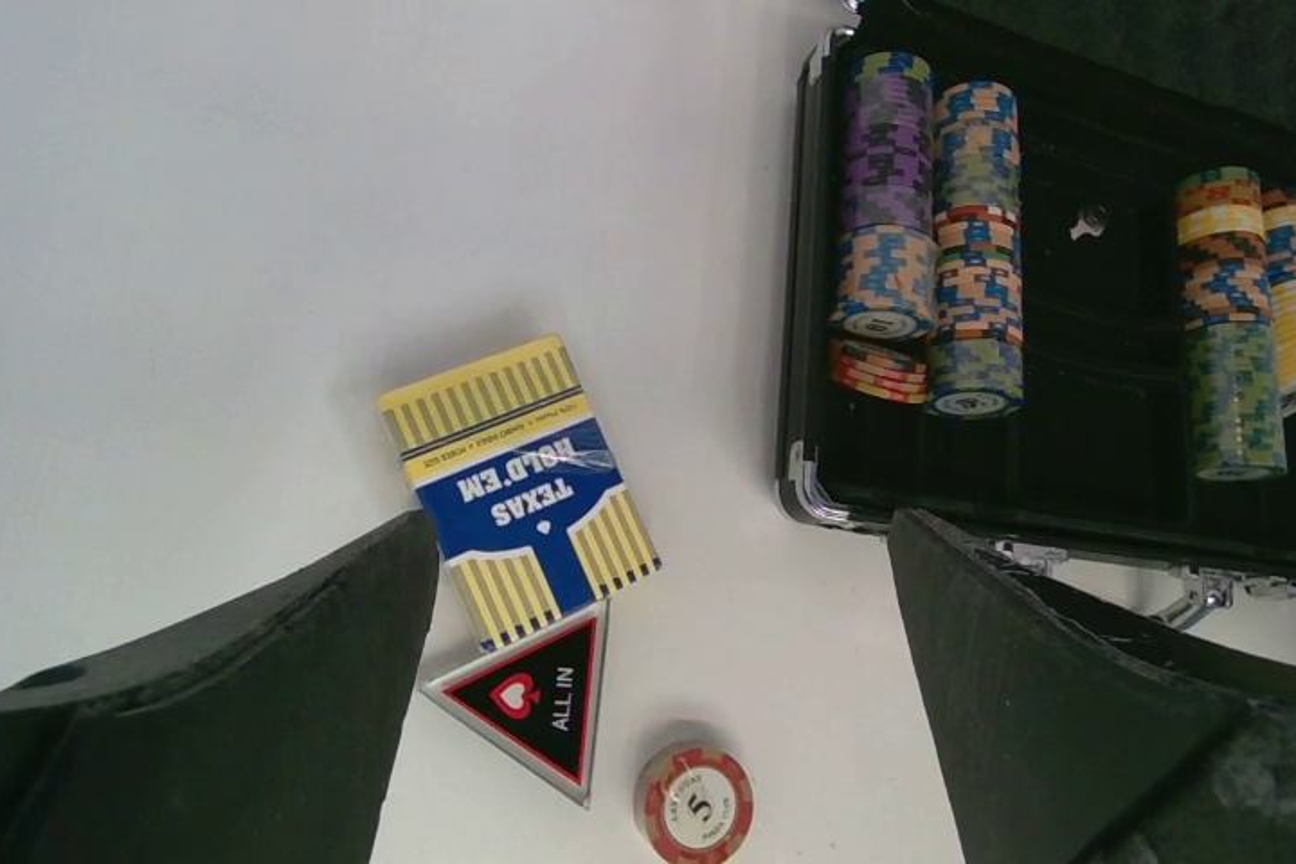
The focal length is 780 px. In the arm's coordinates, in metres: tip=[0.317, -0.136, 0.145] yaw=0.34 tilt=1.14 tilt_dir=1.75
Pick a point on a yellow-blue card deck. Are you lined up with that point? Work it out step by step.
Yellow-blue card deck: at (517, 486)
Where the gripper would land if it went straight down: (553, 566)
Gap right in the image ≈ -0.013 m
Gap up in the image ≈ 0.026 m
Image right, in the arm's axes = (cos(yaw), sin(yaw)) = (cos(0.34), sin(0.34)) = (0.943, 0.333)
Image up, in the arm's axes = (-sin(yaw), cos(yaw)) = (-0.333, 0.943)
Move = gap right × image right + gap up × image up = -0.013 × (0.943, 0.333) + 0.026 × (-0.333, 0.943) = (-0.021, 0.020) m
Target = tip + move = (0.317, -0.136) + (-0.021, 0.020) = (0.296, -0.116) m
Length of the move = √((-0.021)² + 0.020²) = 0.029 m
Lined up (within 0.02 m)? 0.029 ≥ 0.02, so no
